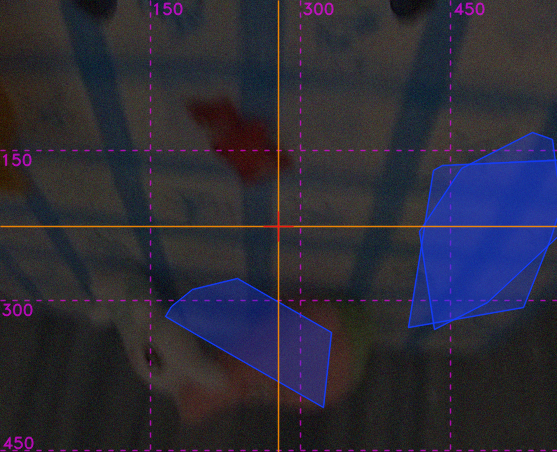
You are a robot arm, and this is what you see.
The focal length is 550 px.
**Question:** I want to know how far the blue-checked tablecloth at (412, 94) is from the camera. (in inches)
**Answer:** Close to 14.2 in.

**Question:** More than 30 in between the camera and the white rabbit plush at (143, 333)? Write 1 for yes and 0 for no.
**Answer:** 0

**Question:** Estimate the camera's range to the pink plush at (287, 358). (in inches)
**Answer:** I'd say 23.4 in.

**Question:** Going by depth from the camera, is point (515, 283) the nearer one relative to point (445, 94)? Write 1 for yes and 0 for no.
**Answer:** 0

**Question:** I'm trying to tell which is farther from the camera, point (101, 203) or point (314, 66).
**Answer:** I think point (101, 203).

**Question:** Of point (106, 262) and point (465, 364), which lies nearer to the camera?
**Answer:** Closer: point (106, 262)

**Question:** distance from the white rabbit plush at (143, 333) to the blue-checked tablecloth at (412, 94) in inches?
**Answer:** Somewhere around 15.5 in.

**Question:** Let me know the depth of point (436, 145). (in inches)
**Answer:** About 15.9 in.

